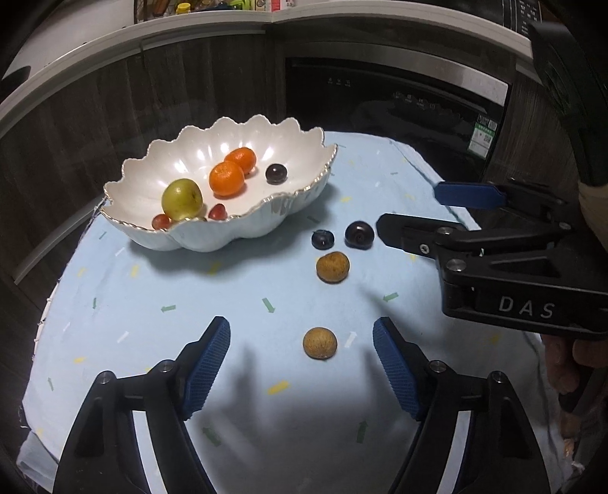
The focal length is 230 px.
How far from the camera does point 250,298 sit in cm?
18.9

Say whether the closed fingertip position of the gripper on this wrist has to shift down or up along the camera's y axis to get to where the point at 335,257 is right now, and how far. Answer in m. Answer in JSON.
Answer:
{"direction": "up", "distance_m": 0.036}

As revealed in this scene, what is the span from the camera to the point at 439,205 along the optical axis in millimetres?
275

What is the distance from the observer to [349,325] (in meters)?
0.171

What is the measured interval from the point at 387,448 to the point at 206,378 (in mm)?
125

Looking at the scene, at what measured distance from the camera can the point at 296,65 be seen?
49.5cm

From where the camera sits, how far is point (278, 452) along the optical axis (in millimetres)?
108

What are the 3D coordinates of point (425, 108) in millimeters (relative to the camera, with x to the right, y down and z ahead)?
(259, -312, 359)

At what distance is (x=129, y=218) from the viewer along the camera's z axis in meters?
0.205

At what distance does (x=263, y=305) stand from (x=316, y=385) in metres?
0.076

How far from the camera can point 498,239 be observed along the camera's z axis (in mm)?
63

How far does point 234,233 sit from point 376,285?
0.418ft

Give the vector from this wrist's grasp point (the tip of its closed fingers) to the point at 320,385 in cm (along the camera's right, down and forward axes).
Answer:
(1.4, 5.1, 1.0)

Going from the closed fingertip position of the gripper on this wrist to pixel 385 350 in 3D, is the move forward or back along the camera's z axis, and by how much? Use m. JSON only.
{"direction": "back", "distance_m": 0.039}

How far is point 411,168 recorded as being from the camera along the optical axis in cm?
33.4

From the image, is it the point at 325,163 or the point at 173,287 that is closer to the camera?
the point at 173,287

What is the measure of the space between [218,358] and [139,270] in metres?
0.175

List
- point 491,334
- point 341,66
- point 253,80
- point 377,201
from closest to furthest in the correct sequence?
point 491,334 < point 377,201 < point 341,66 < point 253,80

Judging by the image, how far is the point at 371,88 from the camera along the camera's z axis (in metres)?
0.413

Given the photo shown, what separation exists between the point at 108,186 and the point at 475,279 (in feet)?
1.089

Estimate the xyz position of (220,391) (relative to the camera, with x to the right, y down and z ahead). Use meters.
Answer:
(-0.055, 0.092, 0.136)

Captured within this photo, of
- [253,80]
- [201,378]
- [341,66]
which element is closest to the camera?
[201,378]

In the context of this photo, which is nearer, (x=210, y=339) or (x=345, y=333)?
(x=210, y=339)

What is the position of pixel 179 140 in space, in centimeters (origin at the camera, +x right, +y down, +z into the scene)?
(-19.4, -19.1, 30.4)

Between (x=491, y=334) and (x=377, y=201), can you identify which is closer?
(x=491, y=334)

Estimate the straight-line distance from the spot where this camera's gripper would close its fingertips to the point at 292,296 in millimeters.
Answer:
60

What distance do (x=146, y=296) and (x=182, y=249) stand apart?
6.5 cm
